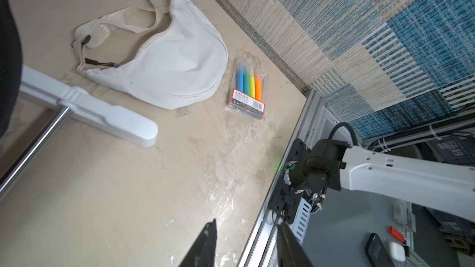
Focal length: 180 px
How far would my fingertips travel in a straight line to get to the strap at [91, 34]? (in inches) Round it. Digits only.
16
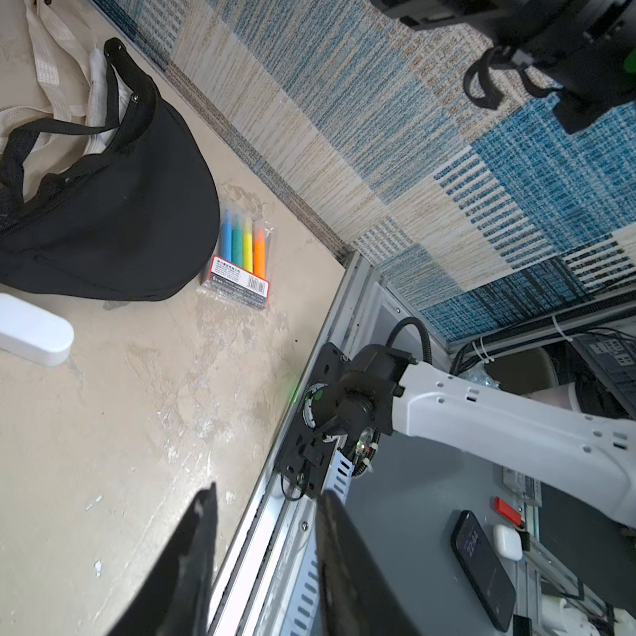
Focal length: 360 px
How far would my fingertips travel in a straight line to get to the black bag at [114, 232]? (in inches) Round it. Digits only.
14
